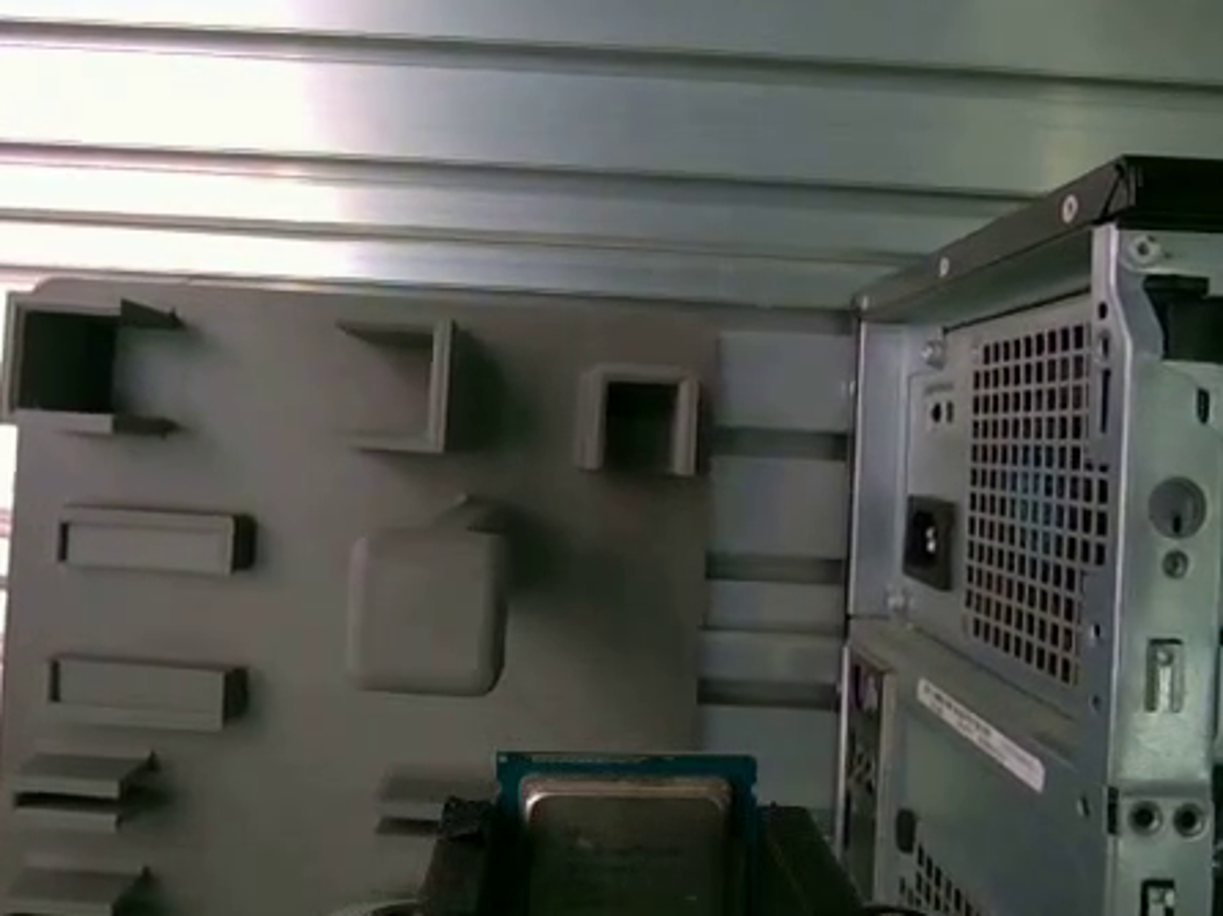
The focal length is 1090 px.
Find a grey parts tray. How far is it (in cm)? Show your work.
Position in the image: (305, 632)
Opposite edges: (10, 613), (698, 628)
Size in pixels = sqrt((698 - 10)^2 + (628 - 613)^2) = 688 px
Actual size: about 21.7 cm
Depth = focal length * actual size / size in pixels = 1090 * 21.7 / 688 = 34.4 cm
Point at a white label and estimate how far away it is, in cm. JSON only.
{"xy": [958, 719], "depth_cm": 23.6}
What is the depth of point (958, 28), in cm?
34.8
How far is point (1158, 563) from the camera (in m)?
0.172
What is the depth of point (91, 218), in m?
0.351
